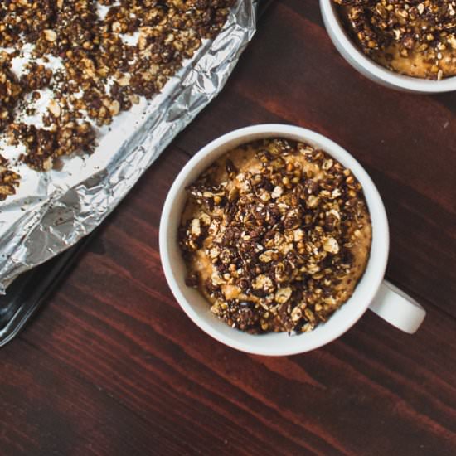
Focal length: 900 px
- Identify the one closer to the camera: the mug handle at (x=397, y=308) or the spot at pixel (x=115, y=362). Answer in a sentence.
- Of the mug handle at (x=397, y=308) and the spot at pixel (x=115, y=362), the one in front from the camera's view is the mug handle at (x=397, y=308).
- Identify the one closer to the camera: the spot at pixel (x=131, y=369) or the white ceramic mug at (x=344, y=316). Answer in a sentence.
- Of the spot at pixel (x=131, y=369) and the white ceramic mug at (x=344, y=316), the one in front from the camera's view is the white ceramic mug at (x=344, y=316).
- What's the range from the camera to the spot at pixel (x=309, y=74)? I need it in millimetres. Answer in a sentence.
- The range from the camera to the spot at pixel (x=309, y=74) is 475mm.
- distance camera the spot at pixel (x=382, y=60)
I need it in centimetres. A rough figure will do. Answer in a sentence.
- The range from the camera to the spot at pixel (x=382, y=60) is 43cm.
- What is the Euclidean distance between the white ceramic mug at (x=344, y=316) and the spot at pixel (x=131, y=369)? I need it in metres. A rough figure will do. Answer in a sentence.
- Between the white ceramic mug at (x=344, y=316) and the spot at pixel (x=131, y=369), the distance is 0.13m.
